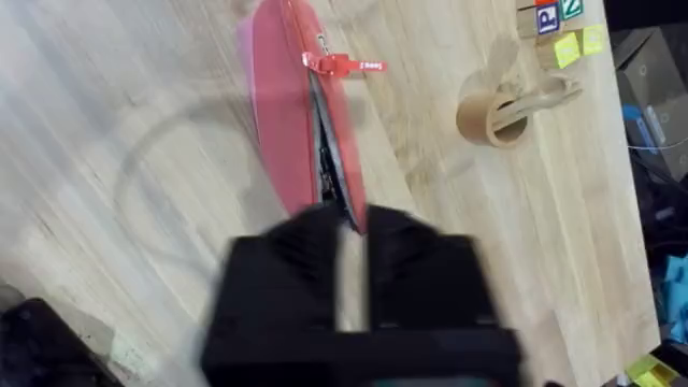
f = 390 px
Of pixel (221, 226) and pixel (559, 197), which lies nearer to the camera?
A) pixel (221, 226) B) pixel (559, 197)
A
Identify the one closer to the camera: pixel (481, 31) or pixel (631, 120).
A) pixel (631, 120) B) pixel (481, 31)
B
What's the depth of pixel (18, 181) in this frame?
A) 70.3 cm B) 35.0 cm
B
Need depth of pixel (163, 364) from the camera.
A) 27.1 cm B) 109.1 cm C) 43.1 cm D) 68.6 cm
C
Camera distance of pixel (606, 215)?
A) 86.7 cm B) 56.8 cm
B
